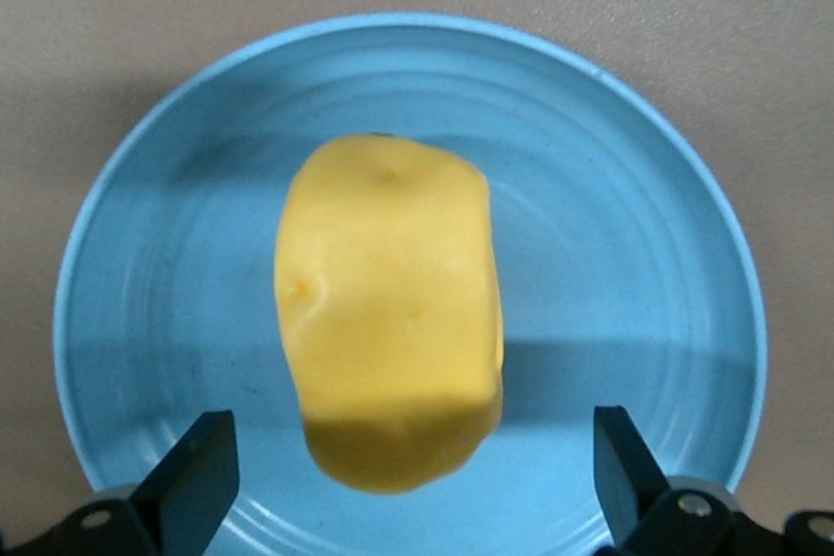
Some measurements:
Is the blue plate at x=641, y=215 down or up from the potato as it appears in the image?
up

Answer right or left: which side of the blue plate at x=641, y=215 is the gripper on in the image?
left

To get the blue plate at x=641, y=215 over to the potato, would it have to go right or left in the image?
left

